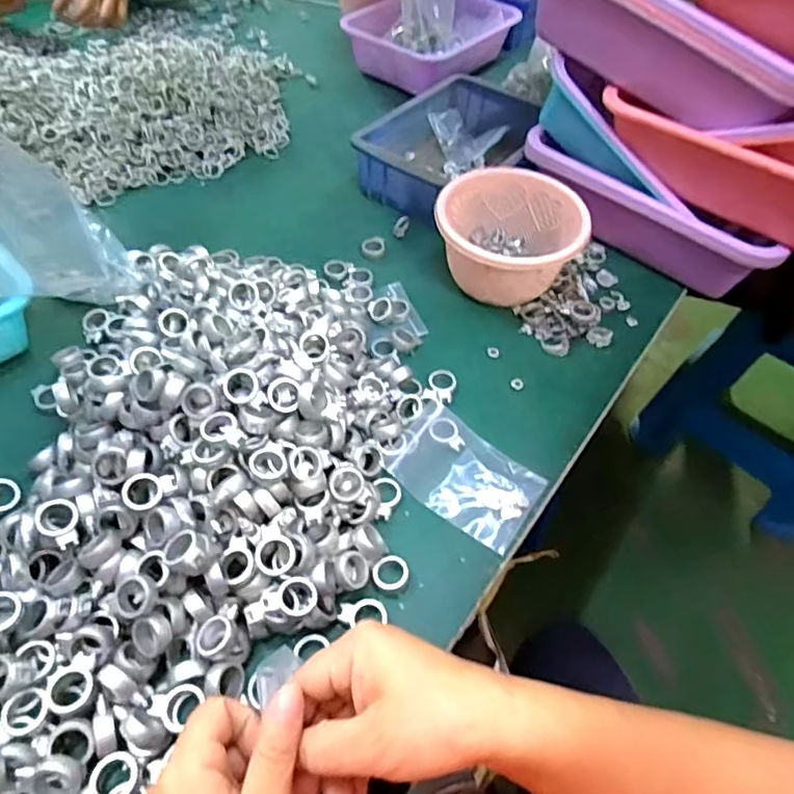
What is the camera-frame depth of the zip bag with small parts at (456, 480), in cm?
48.2
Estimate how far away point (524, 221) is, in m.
0.57
